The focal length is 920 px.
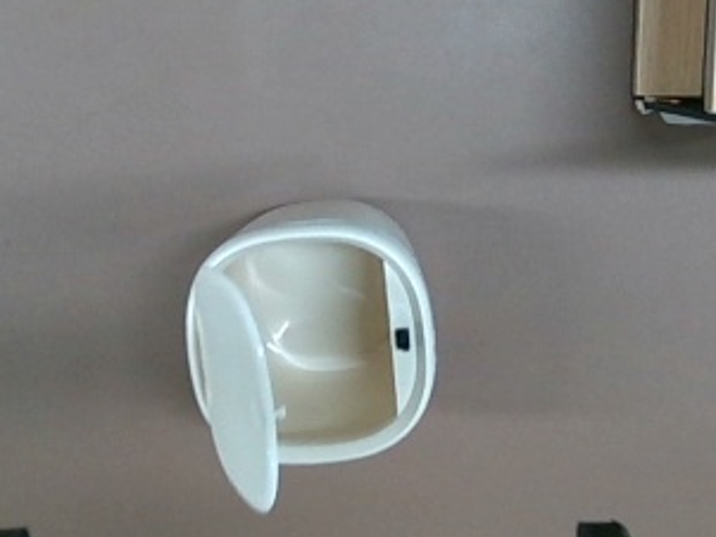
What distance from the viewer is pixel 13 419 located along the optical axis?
26.18 inches

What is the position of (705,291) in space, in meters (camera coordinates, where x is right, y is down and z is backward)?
(0.235, 0.015, -0.619)

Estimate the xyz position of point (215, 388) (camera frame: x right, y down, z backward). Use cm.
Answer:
(-7.7, 6.4, -50.3)

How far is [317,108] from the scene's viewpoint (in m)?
0.604

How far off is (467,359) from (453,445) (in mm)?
63

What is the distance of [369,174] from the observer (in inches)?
24.10

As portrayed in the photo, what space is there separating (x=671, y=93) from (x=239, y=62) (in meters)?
0.280

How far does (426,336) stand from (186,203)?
0.706 feet

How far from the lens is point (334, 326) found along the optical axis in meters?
0.634

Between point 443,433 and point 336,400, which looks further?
point 443,433

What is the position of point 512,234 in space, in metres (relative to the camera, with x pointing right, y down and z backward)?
(0.104, -0.024, -0.617)

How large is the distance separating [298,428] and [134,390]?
158 millimetres

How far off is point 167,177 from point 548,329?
27.9cm

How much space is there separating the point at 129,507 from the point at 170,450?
5.4cm

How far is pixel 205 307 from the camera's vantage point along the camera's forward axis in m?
0.495

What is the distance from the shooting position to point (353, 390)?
607 millimetres

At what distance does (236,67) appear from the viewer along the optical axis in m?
0.601

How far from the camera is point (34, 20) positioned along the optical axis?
0.600 metres

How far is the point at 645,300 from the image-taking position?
622 mm

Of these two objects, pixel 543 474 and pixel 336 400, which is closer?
pixel 336 400
